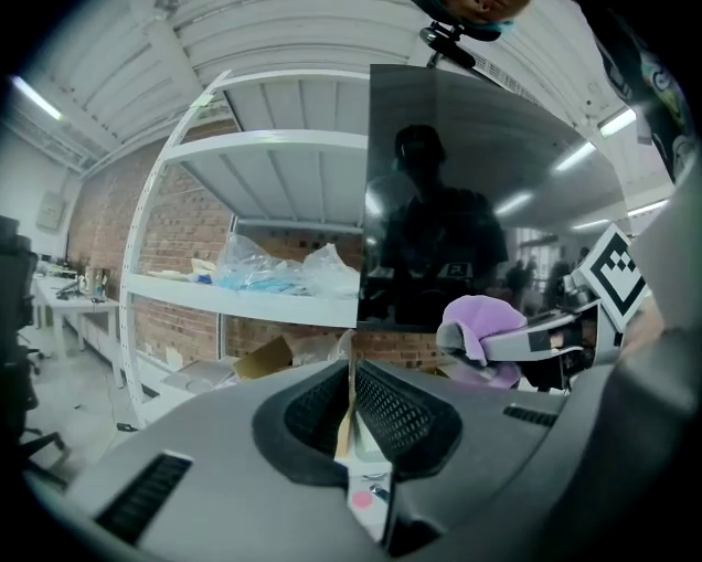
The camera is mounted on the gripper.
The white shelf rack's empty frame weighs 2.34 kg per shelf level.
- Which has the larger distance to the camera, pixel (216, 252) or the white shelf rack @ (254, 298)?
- Pixel (216, 252)
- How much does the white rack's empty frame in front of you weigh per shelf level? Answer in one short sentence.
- It weighs 2.34 kg per shelf level.
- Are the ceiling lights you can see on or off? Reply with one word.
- On
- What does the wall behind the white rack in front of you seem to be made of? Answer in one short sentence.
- The wall seems to be made of brick.
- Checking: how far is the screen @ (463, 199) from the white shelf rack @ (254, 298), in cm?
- Approx. 44.9 cm
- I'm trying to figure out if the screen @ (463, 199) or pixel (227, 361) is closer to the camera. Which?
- The screen @ (463, 199)
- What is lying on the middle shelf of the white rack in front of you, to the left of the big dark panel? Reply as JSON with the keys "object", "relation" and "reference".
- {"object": "clear plastic bags", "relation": "on", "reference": "middle shelf of the white rack"}
